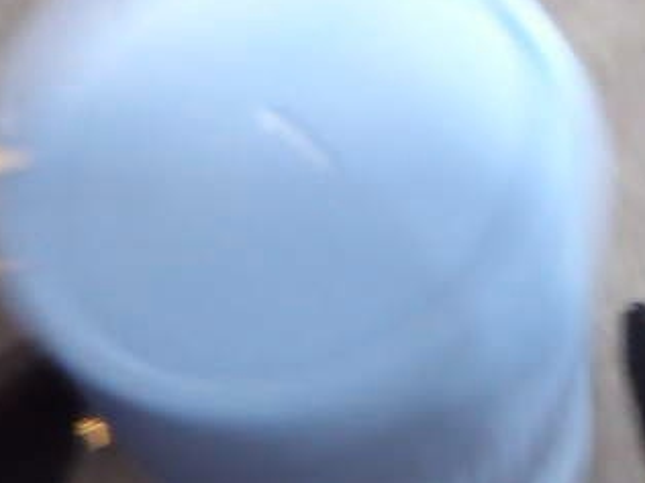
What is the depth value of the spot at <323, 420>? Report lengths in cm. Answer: 8.5 cm
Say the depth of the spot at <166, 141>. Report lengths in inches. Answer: 3.5 in
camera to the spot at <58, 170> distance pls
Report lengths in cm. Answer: 8.8 cm
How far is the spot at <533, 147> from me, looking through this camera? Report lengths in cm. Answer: 9.5 cm
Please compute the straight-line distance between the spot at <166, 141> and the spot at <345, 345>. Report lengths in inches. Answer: 1.0 in
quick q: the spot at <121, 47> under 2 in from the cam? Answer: no
